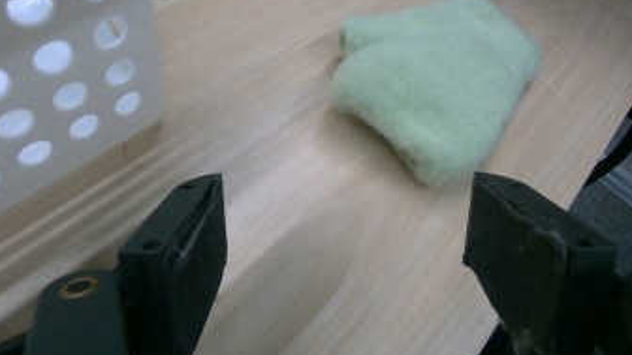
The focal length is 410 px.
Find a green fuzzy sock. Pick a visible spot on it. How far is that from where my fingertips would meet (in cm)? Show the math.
Where the fingertips would meet: pixel (350, 198), depth ≈ 11.4 cm
Green fuzzy sock: pixel (437, 72), depth ≈ 16.3 cm
Ahead = object depth − fingertip depth = 16.3 − 11.4 = 4.9 cm
Right of the fingertips ≈ 3.9 cm
Down from the fingertips ≈ -4.7 cm
Straight-line distance = √(ahead² + right² + down²) = √(4.9² + 3.9² + (-4.7)²) = 7.8 cm
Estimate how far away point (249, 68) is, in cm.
17.7
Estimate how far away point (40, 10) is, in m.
0.09
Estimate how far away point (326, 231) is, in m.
0.15
